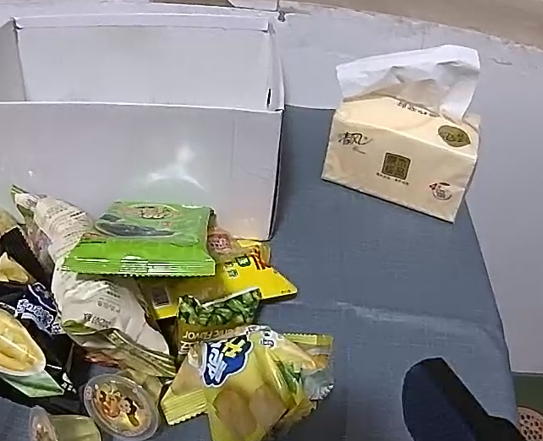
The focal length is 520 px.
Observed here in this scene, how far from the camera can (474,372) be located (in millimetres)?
344

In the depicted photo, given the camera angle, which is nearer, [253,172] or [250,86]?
[253,172]

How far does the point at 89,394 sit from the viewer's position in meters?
0.277

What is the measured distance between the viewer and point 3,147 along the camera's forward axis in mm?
359

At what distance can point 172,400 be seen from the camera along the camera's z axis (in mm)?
286

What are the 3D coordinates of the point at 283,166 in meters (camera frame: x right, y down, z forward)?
(0.012, -0.053, 0.509)

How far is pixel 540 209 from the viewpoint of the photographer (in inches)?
26.09

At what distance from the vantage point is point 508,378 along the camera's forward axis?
0.344 m

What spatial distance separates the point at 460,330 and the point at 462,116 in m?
0.188

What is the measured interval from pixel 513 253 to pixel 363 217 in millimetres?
386

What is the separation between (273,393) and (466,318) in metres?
0.204

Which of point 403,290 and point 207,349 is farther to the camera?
point 403,290

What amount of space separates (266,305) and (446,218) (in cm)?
19.7

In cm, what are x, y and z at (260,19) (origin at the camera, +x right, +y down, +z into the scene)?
(-0.7, -20.7, 50.9)

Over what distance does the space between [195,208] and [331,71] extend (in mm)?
269

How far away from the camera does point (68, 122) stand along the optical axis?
34.8 centimetres

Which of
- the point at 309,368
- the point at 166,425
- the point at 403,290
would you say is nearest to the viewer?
the point at 309,368

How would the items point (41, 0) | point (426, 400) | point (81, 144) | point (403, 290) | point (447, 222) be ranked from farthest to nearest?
point (41, 0)
point (447, 222)
point (403, 290)
point (81, 144)
point (426, 400)

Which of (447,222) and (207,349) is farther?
(447,222)

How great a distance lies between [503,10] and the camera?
639 millimetres

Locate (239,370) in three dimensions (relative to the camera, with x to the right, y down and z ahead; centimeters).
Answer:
(-1.5, 7.6, 25.5)

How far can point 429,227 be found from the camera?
0.460 meters

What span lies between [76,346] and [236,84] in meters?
0.349
